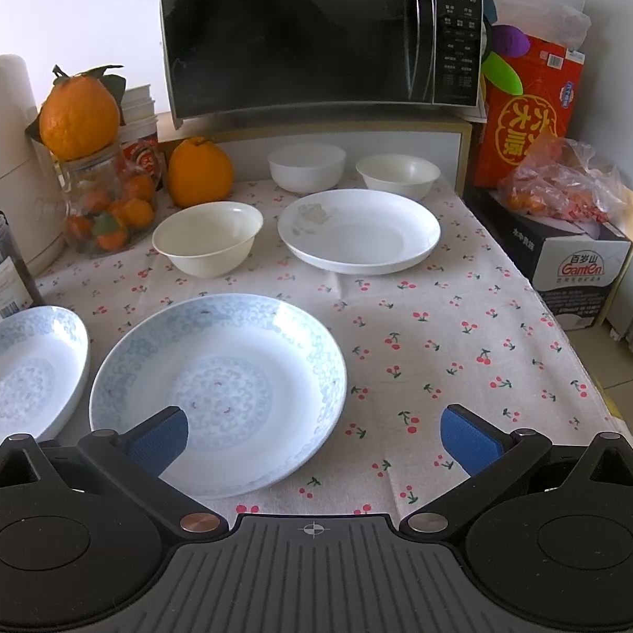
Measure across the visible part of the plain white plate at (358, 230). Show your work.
Real size: about 18.0 cm
Opposite edges: (277, 228), (441, 235)
Apparent size = sqrt((441 - 277)^2 + (235 - 228)^2) = 164 px
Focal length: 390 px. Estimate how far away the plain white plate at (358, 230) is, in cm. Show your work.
Depth = focal length * real size / apparent size = 390 * 18.0 / 164 = 42.8 cm
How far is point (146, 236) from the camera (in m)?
0.461
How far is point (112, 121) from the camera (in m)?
0.364
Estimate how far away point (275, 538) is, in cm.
5.4
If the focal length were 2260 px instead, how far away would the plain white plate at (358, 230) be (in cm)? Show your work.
Depth = focal length * real size / apparent size = 2260 * 18.0 / 164 = 248.0 cm
